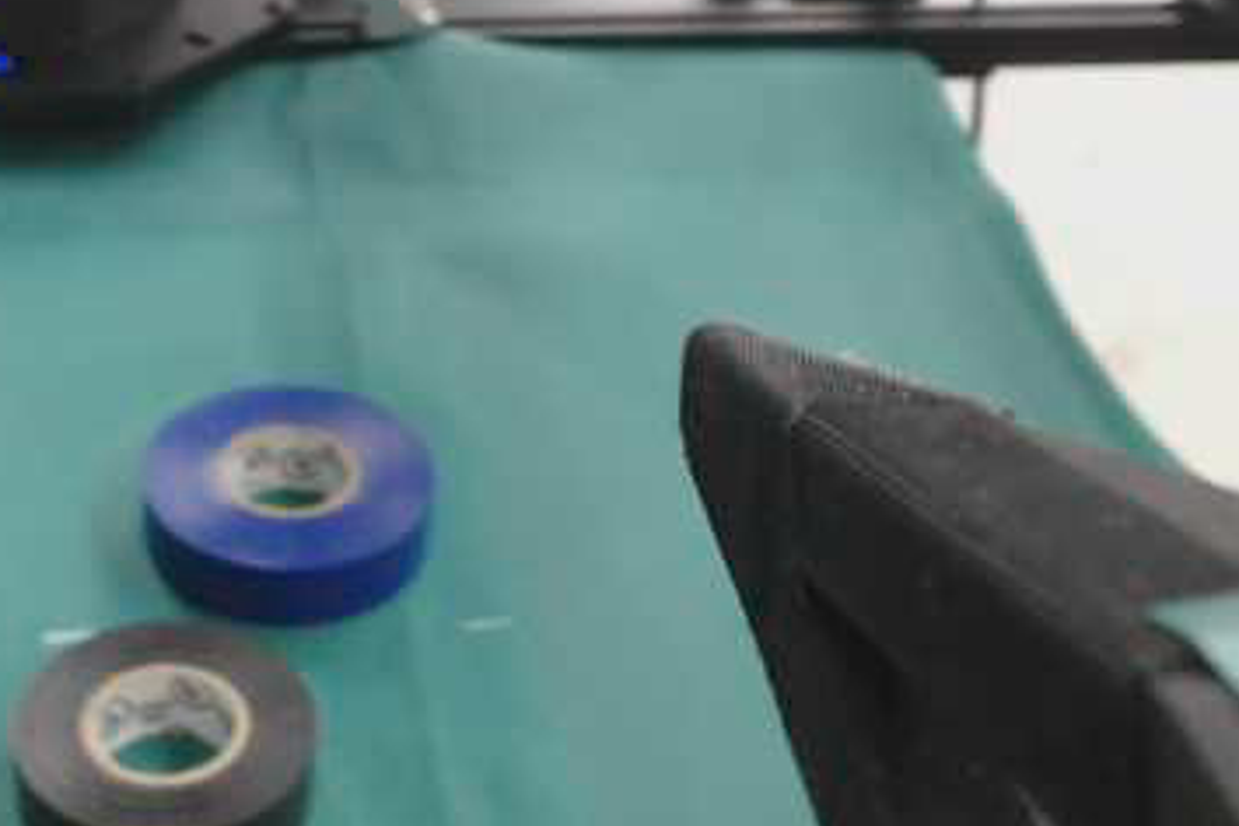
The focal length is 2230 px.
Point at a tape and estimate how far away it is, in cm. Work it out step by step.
Location: (292, 498)
Edge pixels: (148, 505), (428, 505)
Size in pixels = 428 - 148 = 280 px
Physical size ≈ 7.1 cm
Depth = focal length * physical size / size in pixels = 2230 * 7.1 / 280 = 56.5 cm
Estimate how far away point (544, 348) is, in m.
0.666
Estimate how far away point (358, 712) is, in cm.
52.9
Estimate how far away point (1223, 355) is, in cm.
196.2
